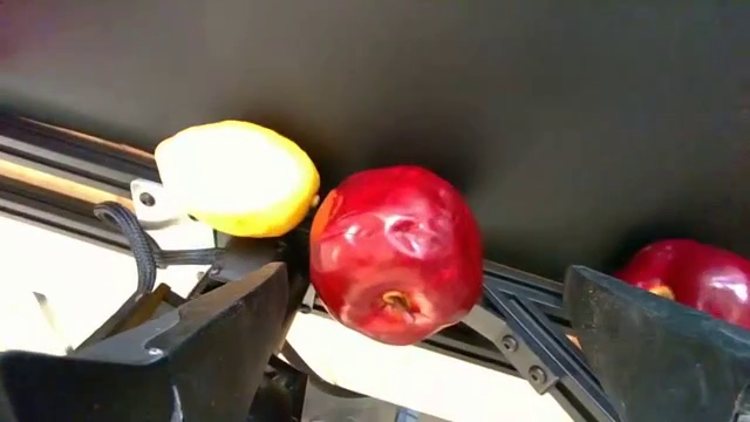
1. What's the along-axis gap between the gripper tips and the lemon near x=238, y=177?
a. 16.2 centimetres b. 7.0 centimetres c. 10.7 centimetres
b
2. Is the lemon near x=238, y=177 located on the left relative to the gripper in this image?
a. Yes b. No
a
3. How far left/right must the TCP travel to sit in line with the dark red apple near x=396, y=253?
left by 0.4 centimetres
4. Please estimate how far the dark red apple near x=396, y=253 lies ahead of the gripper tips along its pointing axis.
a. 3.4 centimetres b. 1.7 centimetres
b
